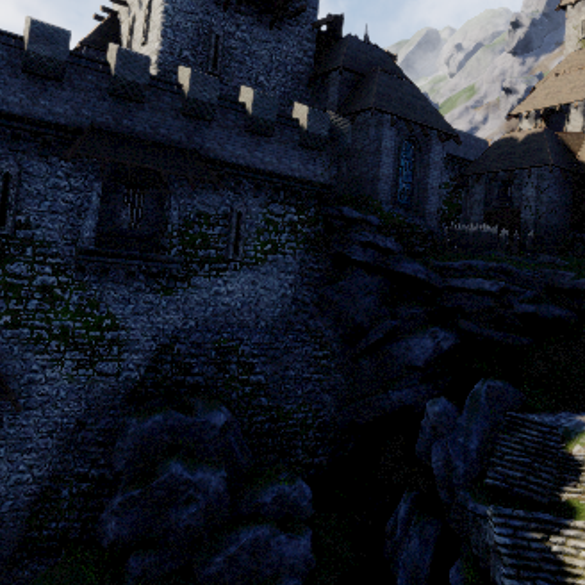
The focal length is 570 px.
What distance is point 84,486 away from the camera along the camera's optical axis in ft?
72.1

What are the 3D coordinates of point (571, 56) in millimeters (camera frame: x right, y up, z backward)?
(22592, 19182, -43461)

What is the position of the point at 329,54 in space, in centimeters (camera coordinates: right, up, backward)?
(231, 1496, -3425)

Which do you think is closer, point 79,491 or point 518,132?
point 79,491

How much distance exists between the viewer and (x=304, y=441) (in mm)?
27146

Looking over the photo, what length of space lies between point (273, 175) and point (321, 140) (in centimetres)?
310

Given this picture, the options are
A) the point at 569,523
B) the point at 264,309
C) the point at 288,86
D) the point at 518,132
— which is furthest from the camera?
the point at 518,132

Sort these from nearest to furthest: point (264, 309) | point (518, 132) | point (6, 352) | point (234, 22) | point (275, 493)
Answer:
1. point (6, 352)
2. point (275, 493)
3. point (264, 309)
4. point (234, 22)
5. point (518, 132)

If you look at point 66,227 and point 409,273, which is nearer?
point 66,227

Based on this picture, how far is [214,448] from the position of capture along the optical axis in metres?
22.8

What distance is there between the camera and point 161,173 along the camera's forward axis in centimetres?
2237

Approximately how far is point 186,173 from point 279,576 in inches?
600

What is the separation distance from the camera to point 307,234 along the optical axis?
91.2 feet

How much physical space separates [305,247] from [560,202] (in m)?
18.1

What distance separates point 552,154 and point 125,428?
28869 millimetres

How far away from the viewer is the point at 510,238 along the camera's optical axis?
35.9 meters

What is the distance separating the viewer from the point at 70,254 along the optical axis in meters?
21.7

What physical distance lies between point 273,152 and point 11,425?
49.5 ft

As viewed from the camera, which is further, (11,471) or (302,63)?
(302,63)

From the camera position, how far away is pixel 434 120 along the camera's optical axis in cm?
3220

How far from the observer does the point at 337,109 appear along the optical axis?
31.9 meters

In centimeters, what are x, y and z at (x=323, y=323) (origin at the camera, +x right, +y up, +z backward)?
(159, -139, -2826)

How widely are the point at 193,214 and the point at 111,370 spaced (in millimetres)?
7046
